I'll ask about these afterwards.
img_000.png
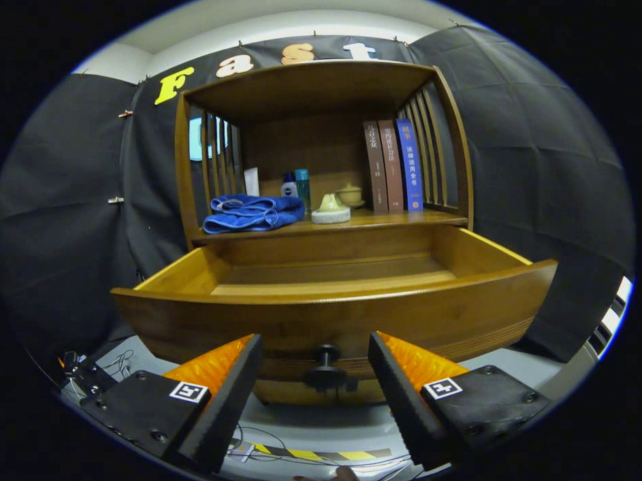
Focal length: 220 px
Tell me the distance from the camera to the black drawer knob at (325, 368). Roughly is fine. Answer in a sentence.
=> The camera is separated from the black drawer knob at (325, 368) by 15 centimeters.
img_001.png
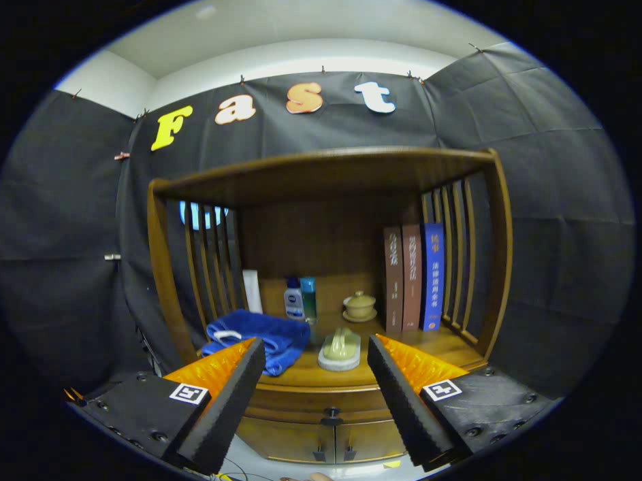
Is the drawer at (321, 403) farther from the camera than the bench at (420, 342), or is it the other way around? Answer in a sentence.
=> Of the pair the drawer at (321, 403) and the bench at (420, 342), the one farther out is the bench.
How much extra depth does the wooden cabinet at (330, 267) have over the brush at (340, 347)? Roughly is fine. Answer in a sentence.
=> The extra depth of the wooden cabinet at (330, 267) over the brush at (340, 347) is 28 centimeters.
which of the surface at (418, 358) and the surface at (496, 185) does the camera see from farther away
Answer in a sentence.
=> Of the surface at (418, 358) and the surface at (496, 185), the one farther from the camera is the surface at (496, 185).
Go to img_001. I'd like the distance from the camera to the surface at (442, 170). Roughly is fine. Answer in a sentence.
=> Measured from the camera, the surface at (442, 170) is 31 centimeters away.
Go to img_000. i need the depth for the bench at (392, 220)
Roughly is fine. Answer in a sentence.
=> The camera depth at the bench at (392, 220) is 39 centimeters.
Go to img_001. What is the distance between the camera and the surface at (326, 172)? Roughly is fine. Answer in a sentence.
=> The camera sees the surface at (326, 172) at a depth of 33 centimeters.
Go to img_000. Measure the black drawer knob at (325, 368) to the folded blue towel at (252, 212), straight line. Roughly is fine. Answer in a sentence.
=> The distance separating the black drawer knob at (325, 368) and the folded blue towel at (252, 212) is roughly 35 centimeters.
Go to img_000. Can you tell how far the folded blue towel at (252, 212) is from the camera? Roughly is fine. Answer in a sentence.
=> The camera depth at the folded blue towel at (252, 212) is 42 centimeters.
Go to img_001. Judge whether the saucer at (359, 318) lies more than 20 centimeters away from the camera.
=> yes
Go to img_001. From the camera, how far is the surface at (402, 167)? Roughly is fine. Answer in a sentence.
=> The range from the camera to the surface at (402, 167) is 31 centimeters.
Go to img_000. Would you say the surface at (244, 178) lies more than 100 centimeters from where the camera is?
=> no
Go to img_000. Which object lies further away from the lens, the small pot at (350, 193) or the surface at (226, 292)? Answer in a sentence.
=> Checking the small pot at (350, 193) against the surface at (226, 292), the farther from the camera turns out to be the small pot at (350, 193).
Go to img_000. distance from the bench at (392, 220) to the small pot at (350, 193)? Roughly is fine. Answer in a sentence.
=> The real-world distance between the bench at (392, 220) and the small pot at (350, 193) is approximately 23 centimeters.
